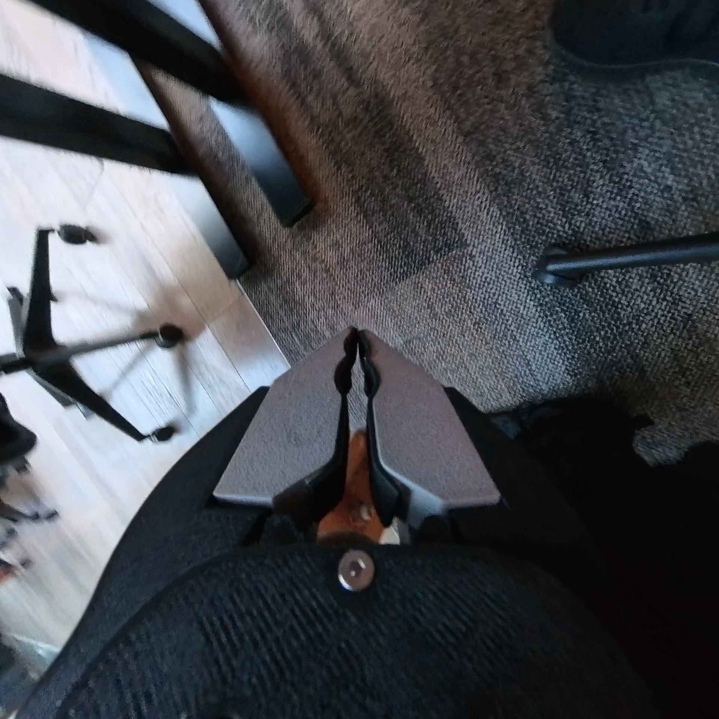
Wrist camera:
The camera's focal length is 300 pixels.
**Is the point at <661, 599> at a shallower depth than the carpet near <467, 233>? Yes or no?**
yes

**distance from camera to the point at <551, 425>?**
approximately 0.462 metres

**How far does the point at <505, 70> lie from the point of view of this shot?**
approximately 0.415 metres

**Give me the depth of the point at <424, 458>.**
approximately 0.073 metres

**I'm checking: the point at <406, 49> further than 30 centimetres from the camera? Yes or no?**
yes

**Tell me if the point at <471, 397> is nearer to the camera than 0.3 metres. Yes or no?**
no

